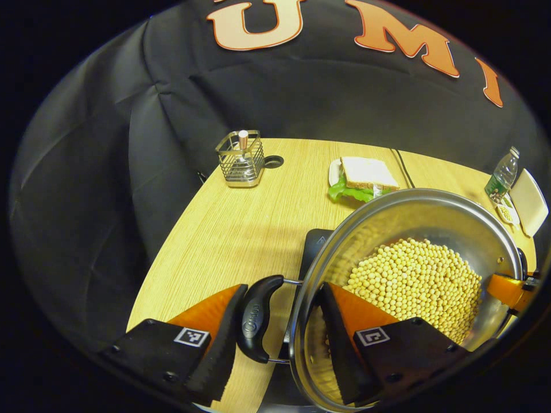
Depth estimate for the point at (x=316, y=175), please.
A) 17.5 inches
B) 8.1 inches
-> A
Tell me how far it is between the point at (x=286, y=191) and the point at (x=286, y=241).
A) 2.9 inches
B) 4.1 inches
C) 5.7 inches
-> C
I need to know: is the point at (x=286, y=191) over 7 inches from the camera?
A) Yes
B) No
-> A
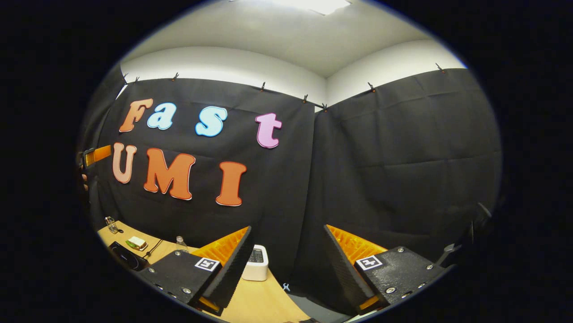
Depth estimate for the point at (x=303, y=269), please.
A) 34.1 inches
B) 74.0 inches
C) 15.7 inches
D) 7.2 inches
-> A
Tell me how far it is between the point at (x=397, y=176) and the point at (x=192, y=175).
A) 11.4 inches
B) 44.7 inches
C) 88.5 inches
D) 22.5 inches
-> B
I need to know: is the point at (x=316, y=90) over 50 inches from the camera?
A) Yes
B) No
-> A
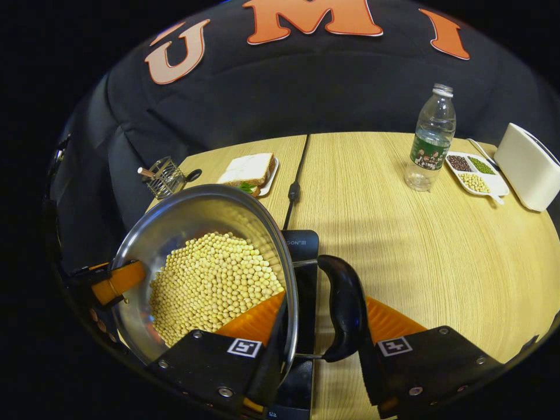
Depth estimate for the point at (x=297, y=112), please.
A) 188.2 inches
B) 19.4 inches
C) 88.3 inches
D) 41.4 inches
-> B
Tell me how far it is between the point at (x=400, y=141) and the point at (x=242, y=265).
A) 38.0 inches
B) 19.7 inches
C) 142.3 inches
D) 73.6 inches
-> B
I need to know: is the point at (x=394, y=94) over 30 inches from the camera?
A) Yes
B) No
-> B
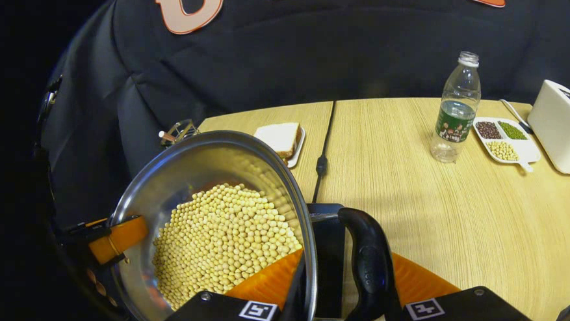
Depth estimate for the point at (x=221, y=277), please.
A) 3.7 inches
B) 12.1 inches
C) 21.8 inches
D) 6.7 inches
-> D
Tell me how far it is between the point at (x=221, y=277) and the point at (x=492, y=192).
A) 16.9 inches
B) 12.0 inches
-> A
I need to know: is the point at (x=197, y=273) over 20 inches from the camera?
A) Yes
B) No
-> B
